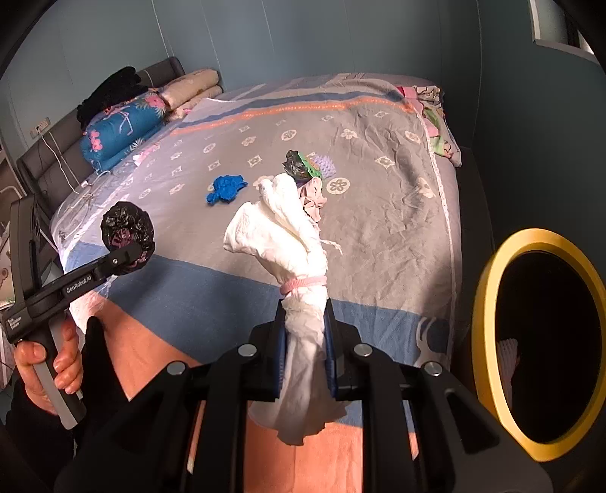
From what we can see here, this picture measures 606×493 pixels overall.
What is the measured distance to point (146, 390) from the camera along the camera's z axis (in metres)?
0.050

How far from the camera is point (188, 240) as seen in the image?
400mm

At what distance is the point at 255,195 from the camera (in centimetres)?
44.8

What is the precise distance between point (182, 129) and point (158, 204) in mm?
585

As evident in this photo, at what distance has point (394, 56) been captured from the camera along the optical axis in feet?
3.453

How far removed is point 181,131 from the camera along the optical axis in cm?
86.7

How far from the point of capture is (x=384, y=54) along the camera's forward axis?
3.516 feet

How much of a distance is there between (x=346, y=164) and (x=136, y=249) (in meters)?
0.401

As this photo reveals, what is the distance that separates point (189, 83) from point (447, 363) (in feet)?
6.969

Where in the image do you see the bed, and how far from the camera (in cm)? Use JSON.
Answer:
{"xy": [378, 212], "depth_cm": 34.5}

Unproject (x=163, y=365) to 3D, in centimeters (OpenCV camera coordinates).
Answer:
(-18.6, 15.7, 23.5)

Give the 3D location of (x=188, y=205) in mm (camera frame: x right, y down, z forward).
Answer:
(-269, -93, 485)

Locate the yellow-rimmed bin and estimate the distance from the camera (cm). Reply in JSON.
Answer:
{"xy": [488, 341], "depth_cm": 13.3}

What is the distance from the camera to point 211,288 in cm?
31.1

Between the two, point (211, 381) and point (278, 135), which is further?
point (278, 135)

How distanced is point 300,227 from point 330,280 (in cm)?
17.4

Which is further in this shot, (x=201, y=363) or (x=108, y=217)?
(x=201, y=363)

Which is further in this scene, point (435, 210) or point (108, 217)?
point (435, 210)

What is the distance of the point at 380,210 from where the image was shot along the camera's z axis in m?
0.347
